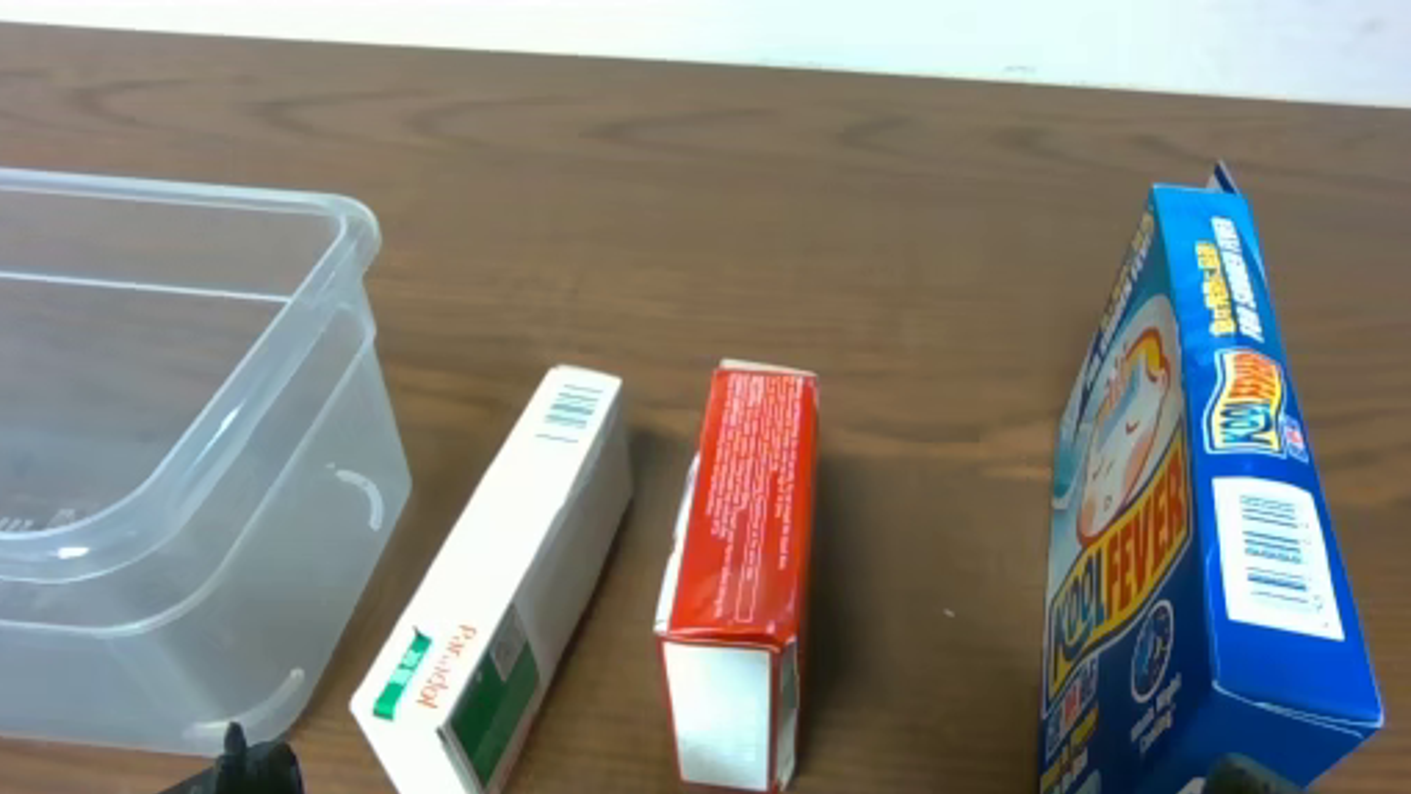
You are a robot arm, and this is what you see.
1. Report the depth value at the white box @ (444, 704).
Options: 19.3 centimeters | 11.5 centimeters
19.3 centimeters
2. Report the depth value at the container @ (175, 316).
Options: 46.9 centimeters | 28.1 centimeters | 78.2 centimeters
28.1 centimeters
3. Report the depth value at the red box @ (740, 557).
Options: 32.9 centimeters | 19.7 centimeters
19.7 centimeters
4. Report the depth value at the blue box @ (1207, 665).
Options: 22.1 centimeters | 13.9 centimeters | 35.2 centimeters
13.9 centimeters
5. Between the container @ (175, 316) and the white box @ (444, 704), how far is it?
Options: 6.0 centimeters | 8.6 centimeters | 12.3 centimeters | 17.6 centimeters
17.6 centimeters
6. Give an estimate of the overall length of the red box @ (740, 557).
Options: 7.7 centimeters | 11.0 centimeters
11.0 centimeters
